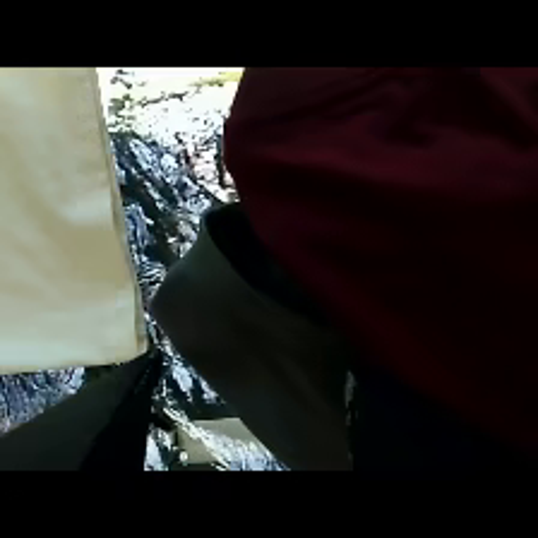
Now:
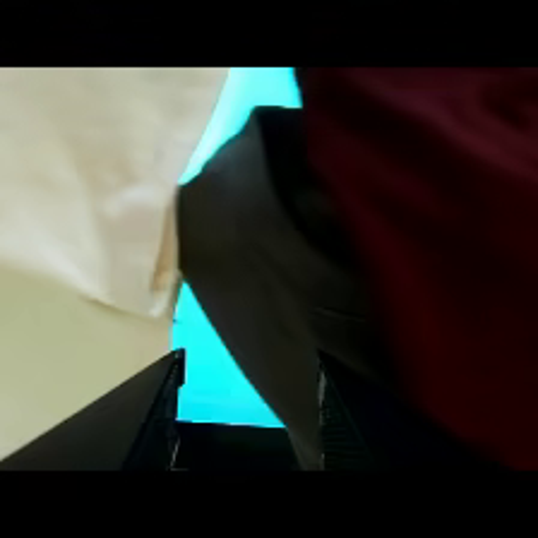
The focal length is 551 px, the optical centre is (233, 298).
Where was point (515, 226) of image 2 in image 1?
[477, 232]
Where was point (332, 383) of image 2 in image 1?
on the gripper
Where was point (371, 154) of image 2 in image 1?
[306, 204]
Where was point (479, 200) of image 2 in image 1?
[427, 216]
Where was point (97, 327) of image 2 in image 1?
hidden
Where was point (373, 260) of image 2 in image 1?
[343, 304]
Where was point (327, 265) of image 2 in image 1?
[315, 323]
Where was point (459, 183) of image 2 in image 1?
[400, 206]
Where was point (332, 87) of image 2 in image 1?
[259, 157]
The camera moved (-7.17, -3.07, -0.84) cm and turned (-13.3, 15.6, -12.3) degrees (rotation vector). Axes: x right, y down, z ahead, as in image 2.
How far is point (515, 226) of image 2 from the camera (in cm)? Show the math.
Same point in image 1: (477, 232)
Lens distortion: small
Corrected for the turn = (477, 232) rotated by (13.3, -15.6, 12.3) degrees = (342, 145)
Disparity in x = 342 - 515 = -173 px
Pixels from centre = 342 - 233 = 109 px
Depth = (focal length * move right - pixels from centre * move ahead) / disparity = (551 * (-7.17) - 109 * (-0.84)) / (-173) = (-3950.67 - (-91.56)) / (-173) = -3859.11 / (-173) = 22.3 cm
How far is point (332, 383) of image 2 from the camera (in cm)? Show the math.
Same point in image 1: it moves with the camera, so can't triangulate
Estimated depth: about 13.9 cm
